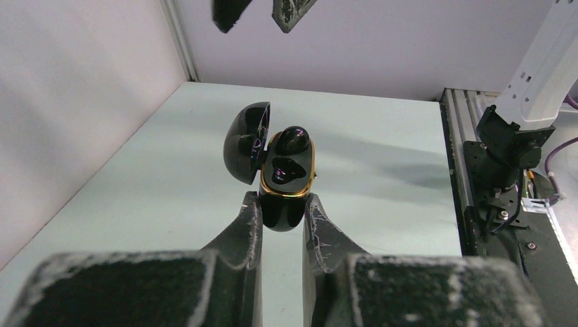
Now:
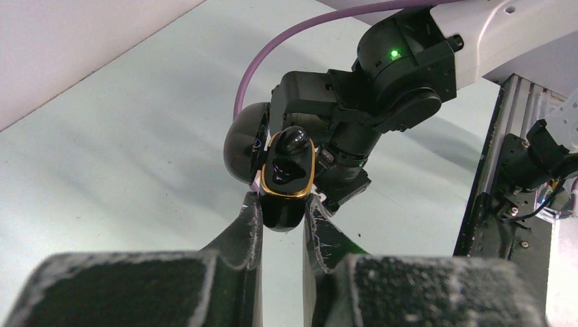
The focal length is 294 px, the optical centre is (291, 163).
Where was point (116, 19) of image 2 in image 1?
[60, 166]
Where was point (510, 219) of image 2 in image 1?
[504, 224]
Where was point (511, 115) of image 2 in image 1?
[460, 124]
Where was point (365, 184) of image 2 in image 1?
hidden
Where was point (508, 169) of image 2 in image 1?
[479, 176]
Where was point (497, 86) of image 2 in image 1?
[437, 103]
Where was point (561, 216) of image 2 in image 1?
[551, 202]
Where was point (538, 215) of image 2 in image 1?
[528, 210]
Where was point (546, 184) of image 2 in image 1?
[523, 175]
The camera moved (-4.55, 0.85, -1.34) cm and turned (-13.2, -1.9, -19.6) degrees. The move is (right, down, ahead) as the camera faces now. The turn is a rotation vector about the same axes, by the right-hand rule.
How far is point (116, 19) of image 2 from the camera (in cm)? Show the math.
In image 1: (60, 166)
Lens distortion: small
Without the rotation = (60, 166) rotated by (13.2, 1.9, 19.6) degrees = (87, 20)
Shift in x = 87 - 116 = -29 px
Pixels from centre = 87 - 291 = -204 px
Depth = (focal length × move right - pixels from centre × move ahead) / shift = (294 × (-4.55) - (-204) × (-1.34)) / (-29) = (-1337.7 - 273.36) / (-29) = -1611.06 / (-29) = 55.6 cm
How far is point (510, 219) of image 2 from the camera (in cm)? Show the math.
In image 1: (504, 224)
Lens distortion: small
Without the rotation = (504, 224) rotated by (13.2, 1.9, 19.6) degrees = (487, 225)
Shift in x = 487 - 510 = -23 px
Pixels from centre = 487 - 291 = 196 px
Depth = (focal length × move right - pixels from centre × move ahead) / shift = (294 × (-4.55) - 196 × (-1.34)) / (-23) = (-1337.7 - (-262.64)) / (-23) = -1075.06 / (-23) = 46.7 cm
